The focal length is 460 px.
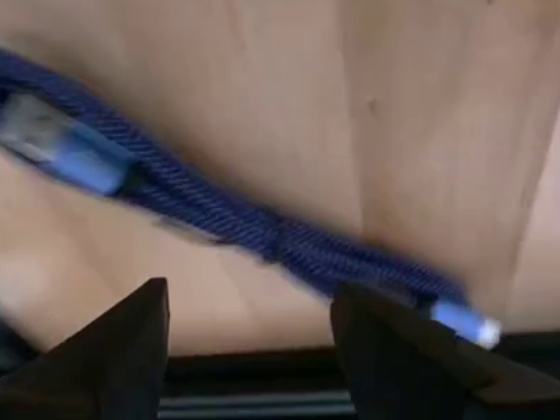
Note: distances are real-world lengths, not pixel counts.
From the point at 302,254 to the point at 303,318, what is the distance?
0.055 m

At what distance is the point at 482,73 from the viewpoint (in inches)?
4.35

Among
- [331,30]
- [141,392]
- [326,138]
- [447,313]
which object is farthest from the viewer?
[447,313]

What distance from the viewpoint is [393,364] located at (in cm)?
8.2

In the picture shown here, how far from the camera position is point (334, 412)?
217 mm

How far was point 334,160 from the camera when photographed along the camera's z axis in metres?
0.129

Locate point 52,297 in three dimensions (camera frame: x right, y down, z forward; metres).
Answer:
(-0.094, 0.036, 0.177)

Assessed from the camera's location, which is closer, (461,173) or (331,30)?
(331,30)

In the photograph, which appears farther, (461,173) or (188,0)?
(461,173)

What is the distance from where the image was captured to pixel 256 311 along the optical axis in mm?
185

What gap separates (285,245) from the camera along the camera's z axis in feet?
0.457

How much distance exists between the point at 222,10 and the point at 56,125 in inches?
1.88

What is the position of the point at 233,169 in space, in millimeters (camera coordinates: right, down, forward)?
(-13, -12, 130)

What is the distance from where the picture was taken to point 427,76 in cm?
11.0

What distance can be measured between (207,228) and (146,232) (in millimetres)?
30

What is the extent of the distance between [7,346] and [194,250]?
0.111 m

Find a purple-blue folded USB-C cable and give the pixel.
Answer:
[187,202]

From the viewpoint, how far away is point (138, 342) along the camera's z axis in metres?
0.072
